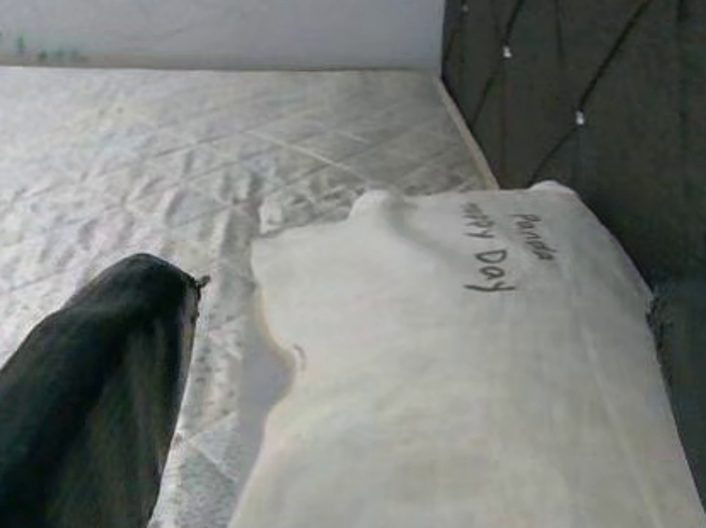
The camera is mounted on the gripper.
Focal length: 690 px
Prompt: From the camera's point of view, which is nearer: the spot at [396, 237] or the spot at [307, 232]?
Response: That's the spot at [396, 237].

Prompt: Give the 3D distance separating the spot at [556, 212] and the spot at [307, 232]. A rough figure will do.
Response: ~0.22 m

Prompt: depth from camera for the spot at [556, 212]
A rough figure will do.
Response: Roughly 0.58 m from the viewpoint.

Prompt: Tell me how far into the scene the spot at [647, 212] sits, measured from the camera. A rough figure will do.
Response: The spot at [647, 212] sits about 0.54 m away.

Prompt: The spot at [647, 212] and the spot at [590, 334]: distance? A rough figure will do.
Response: Around 0.18 m, point to point.

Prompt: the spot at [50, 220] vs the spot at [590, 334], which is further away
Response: The spot at [50, 220] sits farther back.

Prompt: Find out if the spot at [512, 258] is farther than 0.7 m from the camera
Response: nope

